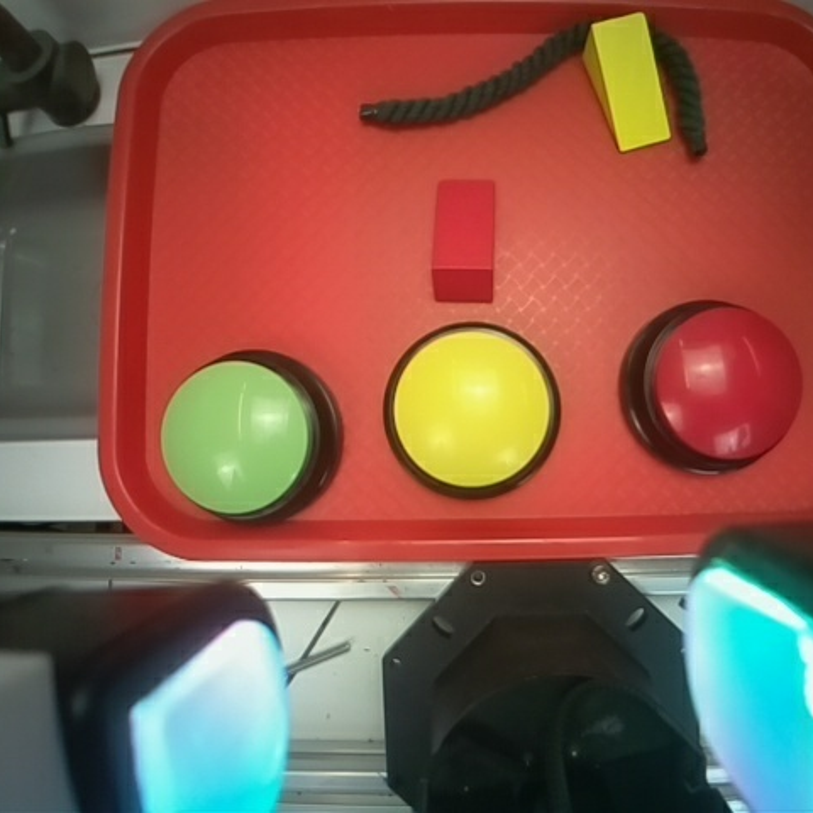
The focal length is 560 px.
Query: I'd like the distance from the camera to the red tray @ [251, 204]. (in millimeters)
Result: Around 290 mm.
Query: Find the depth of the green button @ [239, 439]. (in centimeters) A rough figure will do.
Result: It's about 25 cm away.
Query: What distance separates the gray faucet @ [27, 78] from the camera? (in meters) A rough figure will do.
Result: The camera is 0.26 m from the gray faucet @ [27, 78].
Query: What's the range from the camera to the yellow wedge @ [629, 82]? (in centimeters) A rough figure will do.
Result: Its depth is about 28 cm.
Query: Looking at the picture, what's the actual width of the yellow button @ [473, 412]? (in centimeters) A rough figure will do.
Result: I'd estimate 8 cm.
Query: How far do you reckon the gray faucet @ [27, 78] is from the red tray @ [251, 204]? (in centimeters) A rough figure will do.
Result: Somewhere around 14 cm.
